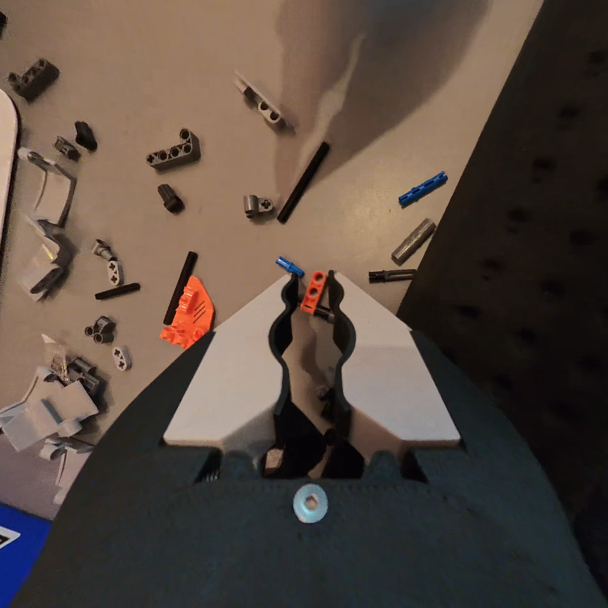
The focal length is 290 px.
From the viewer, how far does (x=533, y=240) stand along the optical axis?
0.372 feet

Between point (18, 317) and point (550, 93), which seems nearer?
point (550, 93)

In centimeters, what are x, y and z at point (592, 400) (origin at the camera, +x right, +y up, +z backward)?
(11.4, -3.9, -10.9)

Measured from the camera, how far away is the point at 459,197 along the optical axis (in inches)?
5.03

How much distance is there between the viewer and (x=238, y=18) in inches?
6.49

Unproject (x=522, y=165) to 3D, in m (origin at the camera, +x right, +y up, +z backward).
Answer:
(0.090, 0.056, -0.114)

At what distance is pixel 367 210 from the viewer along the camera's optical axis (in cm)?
14.9

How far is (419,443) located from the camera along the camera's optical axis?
6.1 cm

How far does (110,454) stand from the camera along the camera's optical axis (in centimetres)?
6.2

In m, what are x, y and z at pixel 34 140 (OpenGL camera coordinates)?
(-0.184, 0.111, -0.202)

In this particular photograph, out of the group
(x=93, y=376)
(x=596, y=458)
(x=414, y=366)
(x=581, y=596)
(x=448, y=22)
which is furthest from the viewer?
(x=93, y=376)

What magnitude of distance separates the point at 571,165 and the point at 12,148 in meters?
0.32

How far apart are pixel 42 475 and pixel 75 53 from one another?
285 mm

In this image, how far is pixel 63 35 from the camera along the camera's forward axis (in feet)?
0.64

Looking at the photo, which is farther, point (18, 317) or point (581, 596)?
point (18, 317)

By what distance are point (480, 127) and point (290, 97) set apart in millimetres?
99

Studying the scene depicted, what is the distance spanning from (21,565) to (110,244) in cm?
19.3

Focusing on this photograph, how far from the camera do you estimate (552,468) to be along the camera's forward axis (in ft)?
0.37

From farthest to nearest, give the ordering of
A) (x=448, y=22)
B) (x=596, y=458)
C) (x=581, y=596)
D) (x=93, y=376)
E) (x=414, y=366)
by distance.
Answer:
(x=93, y=376)
(x=448, y=22)
(x=596, y=458)
(x=414, y=366)
(x=581, y=596)

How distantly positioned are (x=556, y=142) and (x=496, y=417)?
0.380ft

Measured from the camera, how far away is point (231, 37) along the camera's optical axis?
16.6 cm

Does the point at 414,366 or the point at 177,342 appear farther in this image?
the point at 177,342

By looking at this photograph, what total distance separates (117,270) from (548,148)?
23.0 centimetres
